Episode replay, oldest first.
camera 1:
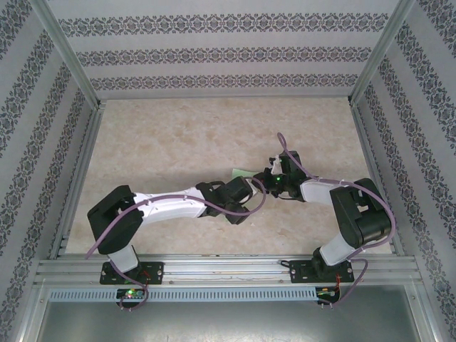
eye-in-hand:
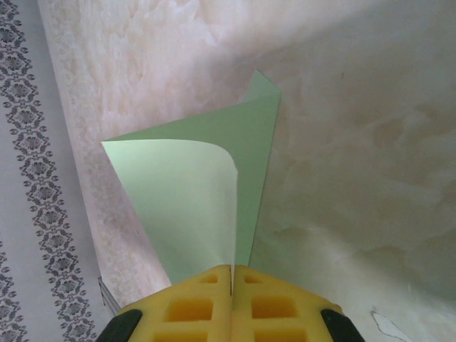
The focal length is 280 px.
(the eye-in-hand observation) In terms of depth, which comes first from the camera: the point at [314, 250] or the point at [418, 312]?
the point at [418, 312]

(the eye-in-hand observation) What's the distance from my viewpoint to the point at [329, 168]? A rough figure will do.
10 centimetres

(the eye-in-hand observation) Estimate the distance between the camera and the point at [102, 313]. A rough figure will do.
73 centimetres

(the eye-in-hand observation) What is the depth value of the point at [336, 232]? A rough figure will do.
11 centimetres

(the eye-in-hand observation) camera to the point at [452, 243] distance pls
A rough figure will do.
8 centimetres

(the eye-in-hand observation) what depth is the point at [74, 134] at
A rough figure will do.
55 centimetres

